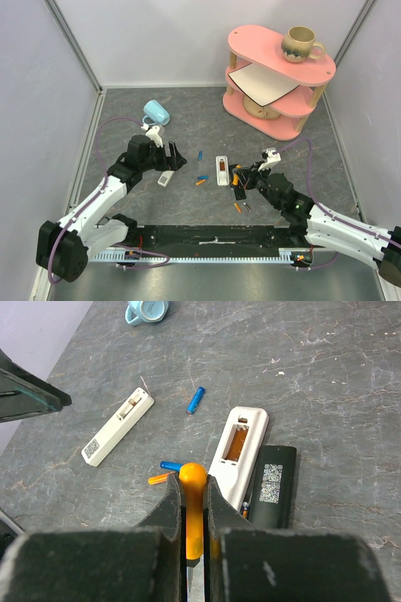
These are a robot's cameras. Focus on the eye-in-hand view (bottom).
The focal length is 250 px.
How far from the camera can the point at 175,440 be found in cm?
35.2

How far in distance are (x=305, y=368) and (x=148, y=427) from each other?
0.239 meters

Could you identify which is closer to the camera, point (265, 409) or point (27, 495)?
point (265, 409)

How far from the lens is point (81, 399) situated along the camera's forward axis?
0.513 metres

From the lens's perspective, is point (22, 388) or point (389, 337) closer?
point (22, 388)

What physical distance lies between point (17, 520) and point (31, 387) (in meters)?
0.346

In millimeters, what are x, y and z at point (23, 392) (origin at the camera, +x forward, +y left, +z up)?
(227, 165, 56)

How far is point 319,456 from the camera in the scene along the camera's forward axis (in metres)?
0.255

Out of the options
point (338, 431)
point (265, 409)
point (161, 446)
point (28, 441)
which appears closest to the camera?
point (338, 431)

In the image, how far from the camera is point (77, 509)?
1.281 ft

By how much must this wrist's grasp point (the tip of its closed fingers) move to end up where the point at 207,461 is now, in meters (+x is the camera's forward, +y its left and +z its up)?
(0.165, -0.013, 0.005)

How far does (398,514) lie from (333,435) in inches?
3.62

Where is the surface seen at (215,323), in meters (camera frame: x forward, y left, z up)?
(0.412, -0.027, 0.217)

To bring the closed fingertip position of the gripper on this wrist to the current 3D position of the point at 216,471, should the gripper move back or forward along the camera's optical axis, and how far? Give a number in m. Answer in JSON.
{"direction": "forward", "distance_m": 0.131}

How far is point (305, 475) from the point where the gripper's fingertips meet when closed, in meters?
0.155

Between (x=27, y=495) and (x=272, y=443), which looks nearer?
(x=272, y=443)

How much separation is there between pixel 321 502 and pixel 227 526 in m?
0.193

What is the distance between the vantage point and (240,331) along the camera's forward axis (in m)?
0.377

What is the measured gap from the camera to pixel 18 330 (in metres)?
0.617

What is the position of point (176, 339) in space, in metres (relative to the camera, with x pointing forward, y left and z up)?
(0.443, 0.042, 0.204)

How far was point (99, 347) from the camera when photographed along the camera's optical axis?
22.21 inches

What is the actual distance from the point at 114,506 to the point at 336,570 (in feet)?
1.189

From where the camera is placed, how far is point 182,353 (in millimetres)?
420

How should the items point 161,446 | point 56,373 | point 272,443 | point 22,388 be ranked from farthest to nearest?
point 56,373 > point 161,446 > point 272,443 > point 22,388

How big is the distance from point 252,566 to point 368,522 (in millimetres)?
239

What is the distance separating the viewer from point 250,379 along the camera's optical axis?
0.334 m

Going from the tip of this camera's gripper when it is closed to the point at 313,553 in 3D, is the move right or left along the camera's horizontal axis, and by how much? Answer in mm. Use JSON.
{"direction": "right", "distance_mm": 17}
